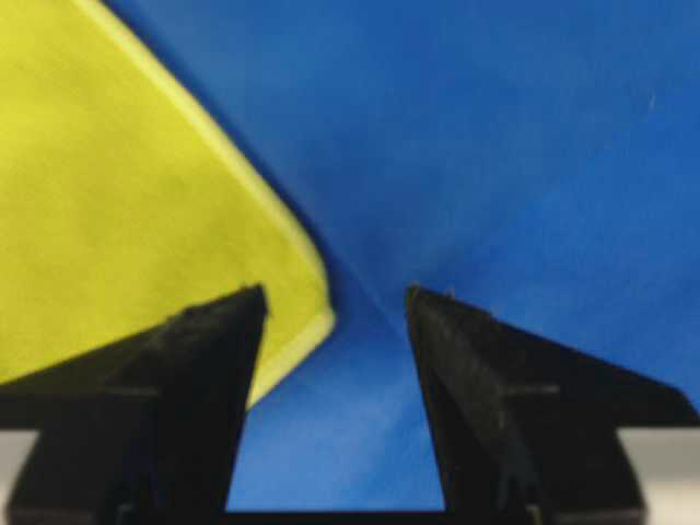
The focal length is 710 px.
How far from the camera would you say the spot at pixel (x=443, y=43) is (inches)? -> 8.5
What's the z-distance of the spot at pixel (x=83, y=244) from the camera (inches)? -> 7.8
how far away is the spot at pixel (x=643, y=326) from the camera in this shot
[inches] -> 8.4
